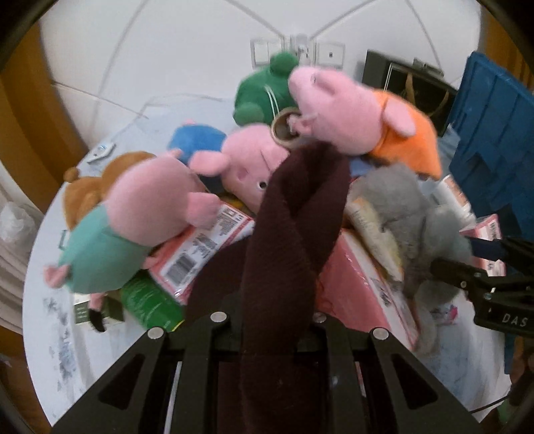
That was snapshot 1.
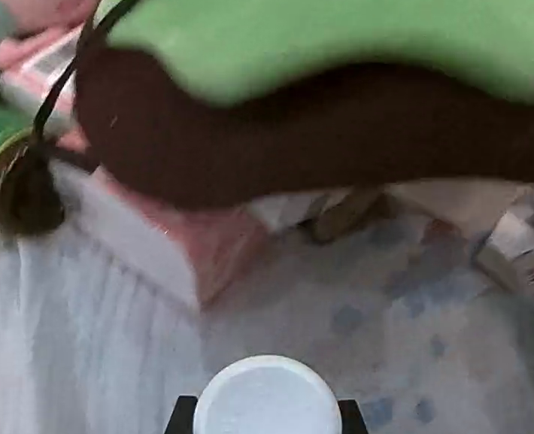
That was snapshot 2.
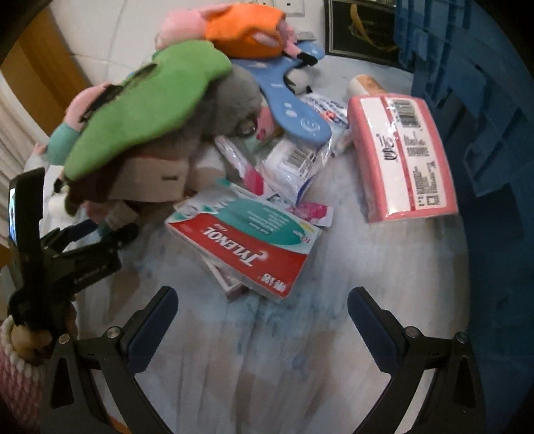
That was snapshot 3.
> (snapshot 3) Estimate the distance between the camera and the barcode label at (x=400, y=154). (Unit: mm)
around 138 millimeters
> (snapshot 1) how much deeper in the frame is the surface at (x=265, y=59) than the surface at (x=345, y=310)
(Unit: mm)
around 275 millimeters
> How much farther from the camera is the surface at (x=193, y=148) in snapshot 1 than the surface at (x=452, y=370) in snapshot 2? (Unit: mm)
60 millimeters
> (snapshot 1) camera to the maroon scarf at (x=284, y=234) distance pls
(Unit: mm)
around 86 millimeters
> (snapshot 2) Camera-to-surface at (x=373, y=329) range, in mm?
around 180 millimeters
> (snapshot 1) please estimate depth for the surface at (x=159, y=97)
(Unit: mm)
around 448 millimeters
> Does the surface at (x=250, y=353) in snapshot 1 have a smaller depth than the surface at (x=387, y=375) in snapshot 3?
yes
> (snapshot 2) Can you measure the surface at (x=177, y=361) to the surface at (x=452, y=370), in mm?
around 111 millimeters
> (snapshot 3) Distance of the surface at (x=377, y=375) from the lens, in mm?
around 124 millimeters
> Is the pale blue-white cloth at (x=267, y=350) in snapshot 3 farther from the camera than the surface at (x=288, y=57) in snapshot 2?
yes
